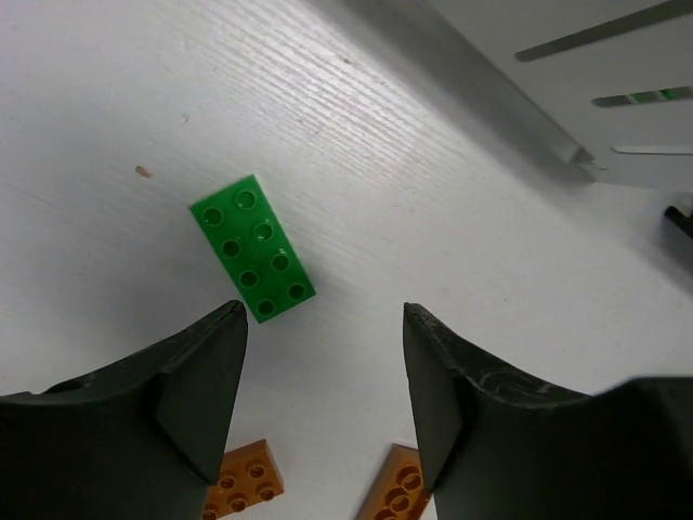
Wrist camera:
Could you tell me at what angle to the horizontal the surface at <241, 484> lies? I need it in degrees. 3°
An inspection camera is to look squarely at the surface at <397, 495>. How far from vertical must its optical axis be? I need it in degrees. 3°
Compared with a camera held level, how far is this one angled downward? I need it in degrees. 70°
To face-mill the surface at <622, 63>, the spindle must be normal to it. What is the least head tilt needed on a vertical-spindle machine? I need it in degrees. 90°
